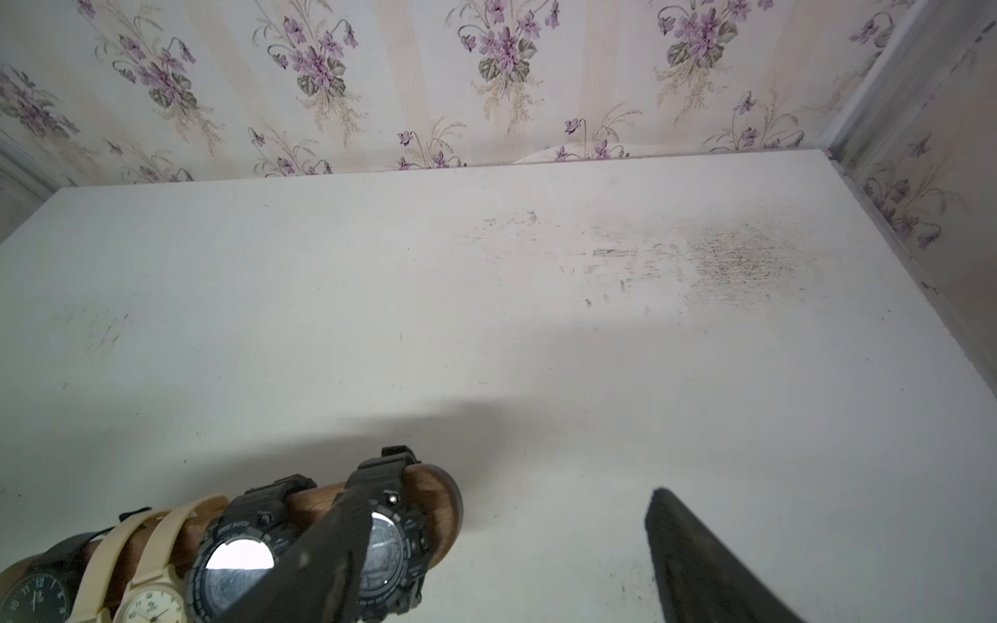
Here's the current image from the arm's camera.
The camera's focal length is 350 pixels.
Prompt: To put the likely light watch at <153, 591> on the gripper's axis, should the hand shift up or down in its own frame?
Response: down

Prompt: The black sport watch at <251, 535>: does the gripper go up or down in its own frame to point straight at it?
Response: down

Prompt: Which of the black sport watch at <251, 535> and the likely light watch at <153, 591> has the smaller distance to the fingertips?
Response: the black sport watch

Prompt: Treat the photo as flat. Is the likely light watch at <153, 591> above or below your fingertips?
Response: below

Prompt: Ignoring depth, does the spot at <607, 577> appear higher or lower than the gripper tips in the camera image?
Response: lower

